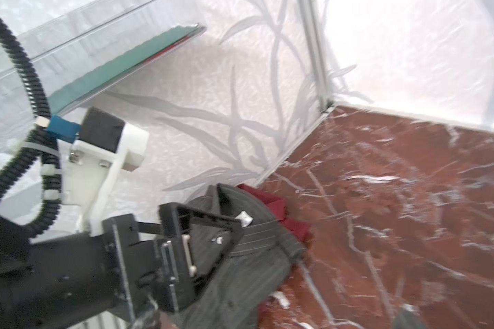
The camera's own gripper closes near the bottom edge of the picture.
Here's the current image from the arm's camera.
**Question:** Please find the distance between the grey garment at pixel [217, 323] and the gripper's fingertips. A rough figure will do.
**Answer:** 28 cm.

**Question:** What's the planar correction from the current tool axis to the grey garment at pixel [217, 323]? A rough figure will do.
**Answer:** Left by 8 cm, then down by 22 cm.

